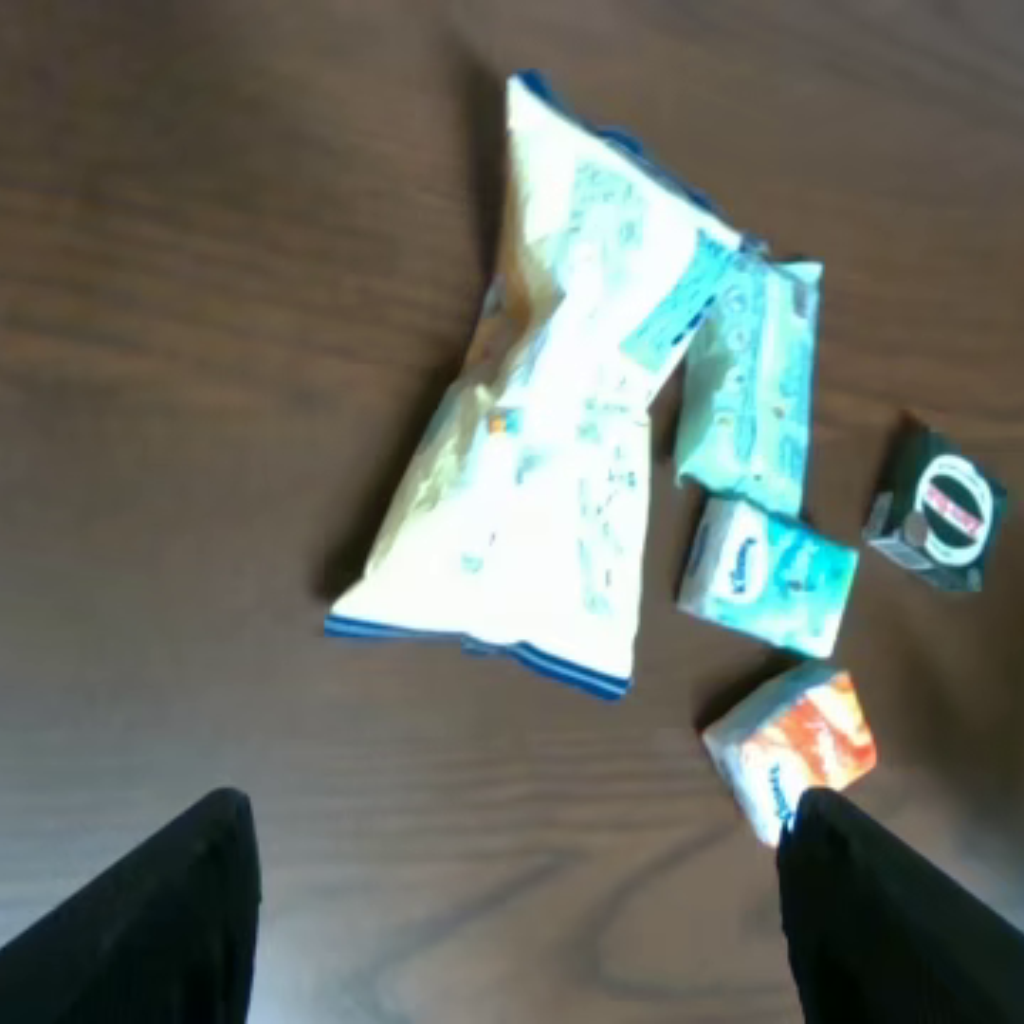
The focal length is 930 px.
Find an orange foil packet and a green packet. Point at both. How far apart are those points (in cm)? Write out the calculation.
Orange foil packet: at (786, 743), depth ≈ 39.3 cm
Green packet: at (743, 422), depth ≈ 39.3 cm
Gap across the image ≈ 13.8 cm
Depth gap = 39.3 - 39.3 = 0.0 cm
Distance = sqrt(gap across the image^2 + depth gap^2) = sqrt(13.8^2 + 0.0^2) = 13.8 cm
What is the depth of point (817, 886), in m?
0.09
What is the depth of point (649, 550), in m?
0.41
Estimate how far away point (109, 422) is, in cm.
31.4
